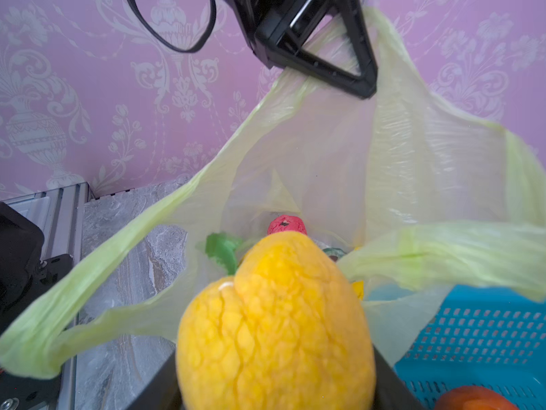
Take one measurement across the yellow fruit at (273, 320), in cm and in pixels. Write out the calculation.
Physical size ≈ 5.3 cm
Endpoints: (181, 320), (365, 320)
Apparent size = 365 - 181 = 184 px
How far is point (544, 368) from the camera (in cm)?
26.5
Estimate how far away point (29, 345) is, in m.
0.083
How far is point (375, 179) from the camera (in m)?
0.202
